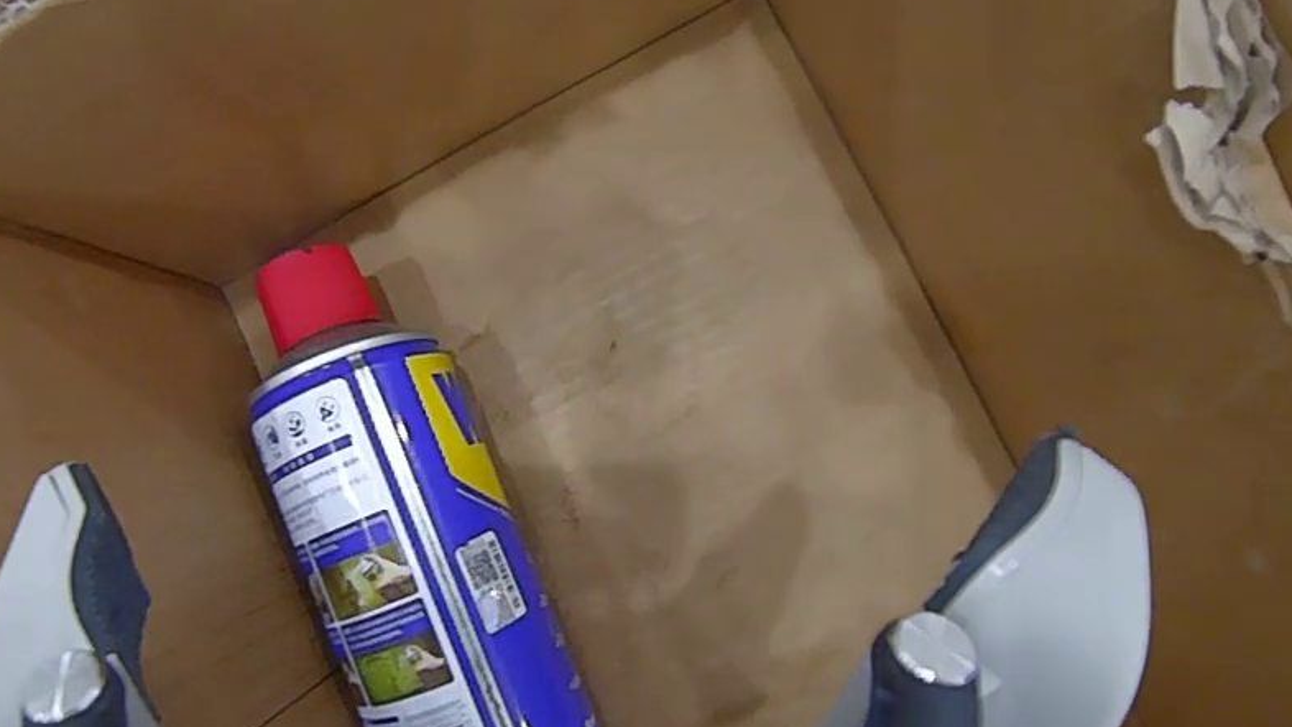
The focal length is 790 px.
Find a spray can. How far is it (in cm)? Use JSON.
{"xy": [436, 597], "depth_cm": 21.1}
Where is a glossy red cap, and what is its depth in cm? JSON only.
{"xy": [313, 298], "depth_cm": 23.5}
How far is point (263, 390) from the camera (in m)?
0.224
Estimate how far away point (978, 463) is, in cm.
24.9
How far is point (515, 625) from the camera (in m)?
0.217
